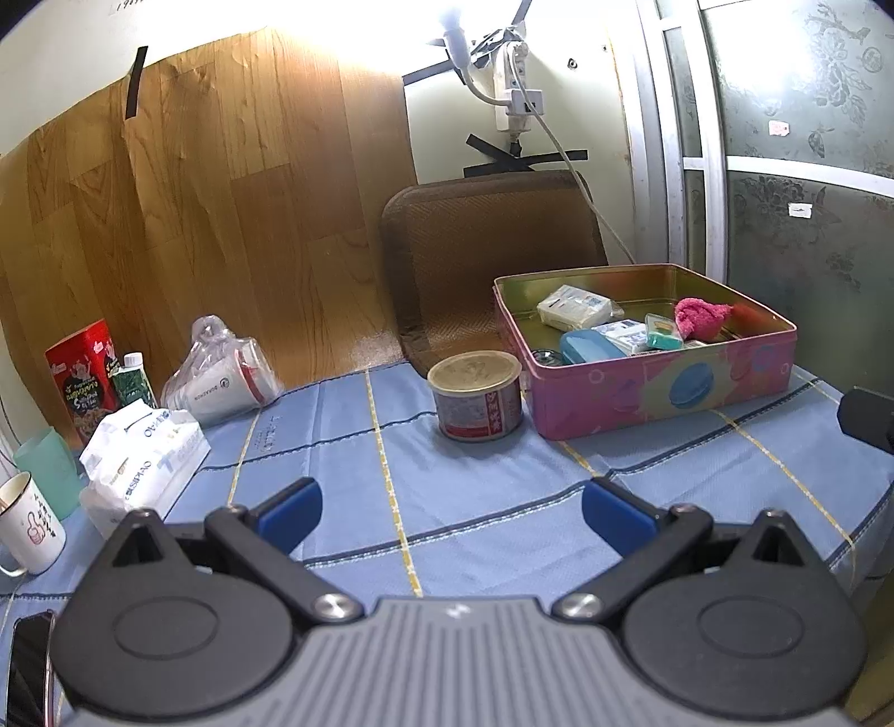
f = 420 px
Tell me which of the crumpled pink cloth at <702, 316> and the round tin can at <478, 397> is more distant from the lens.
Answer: The crumpled pink cloth.
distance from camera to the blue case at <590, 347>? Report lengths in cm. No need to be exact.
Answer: 42 cm.
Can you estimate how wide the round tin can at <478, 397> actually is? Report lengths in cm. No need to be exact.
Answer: 8 cm.
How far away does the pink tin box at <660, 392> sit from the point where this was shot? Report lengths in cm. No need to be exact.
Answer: 33 cm.
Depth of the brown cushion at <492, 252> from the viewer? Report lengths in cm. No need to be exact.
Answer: 59 cm.
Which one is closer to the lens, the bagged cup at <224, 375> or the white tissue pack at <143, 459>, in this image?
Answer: The white tissue pack.
